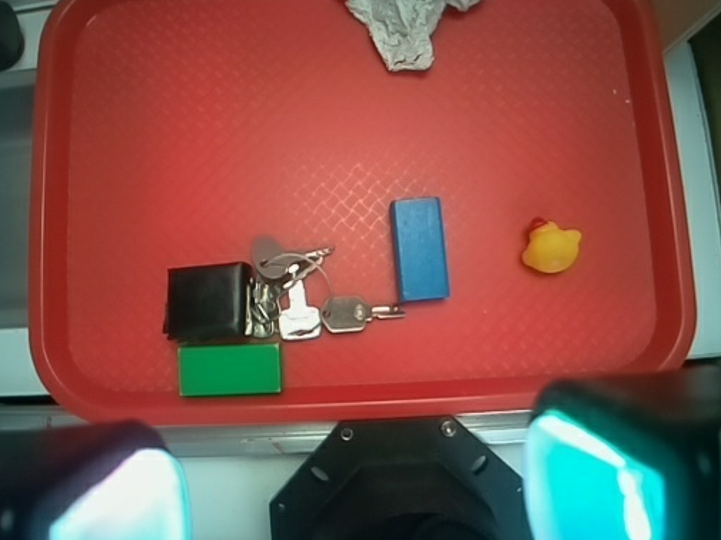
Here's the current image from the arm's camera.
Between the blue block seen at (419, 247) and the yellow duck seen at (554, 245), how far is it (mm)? 80
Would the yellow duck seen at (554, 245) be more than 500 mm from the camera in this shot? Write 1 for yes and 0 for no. 0
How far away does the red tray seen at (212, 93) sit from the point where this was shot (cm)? 30.9
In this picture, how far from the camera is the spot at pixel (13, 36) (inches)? 12.1
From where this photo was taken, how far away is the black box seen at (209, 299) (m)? 0.275
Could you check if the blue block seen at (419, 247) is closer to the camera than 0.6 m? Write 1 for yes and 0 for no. 1
